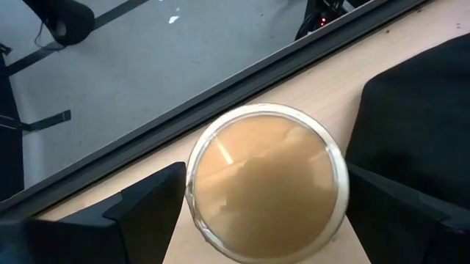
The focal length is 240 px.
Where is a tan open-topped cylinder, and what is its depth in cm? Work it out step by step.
Pixel: (266, 193)
Endpoints: (188, 183), (347, 183)
Span in the image = 347 - 188 = 159 px
Physical span: about 5.6 cm
Distance = focal length * physical span / span in the image = 240 * 5.6 / 159 = 8.5 cm
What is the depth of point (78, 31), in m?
1.35
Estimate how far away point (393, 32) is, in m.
0.21
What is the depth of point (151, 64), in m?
1.25
